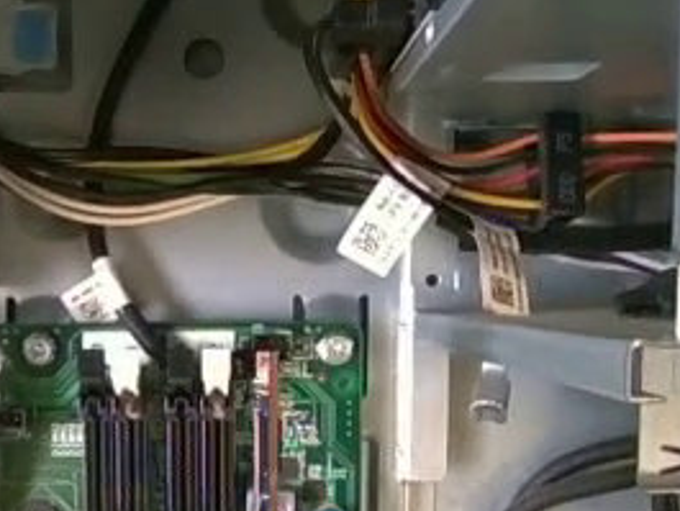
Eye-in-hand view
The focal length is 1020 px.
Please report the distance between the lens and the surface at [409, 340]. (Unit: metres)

About 0.252 m.

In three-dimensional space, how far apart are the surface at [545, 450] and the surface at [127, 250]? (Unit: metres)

About 0.118 m.

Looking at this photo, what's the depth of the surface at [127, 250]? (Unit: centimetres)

About 25.0 cm.

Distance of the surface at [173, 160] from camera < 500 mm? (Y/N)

Y.

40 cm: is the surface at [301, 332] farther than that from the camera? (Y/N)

N.

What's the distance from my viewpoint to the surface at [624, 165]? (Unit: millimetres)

About 237 mm.

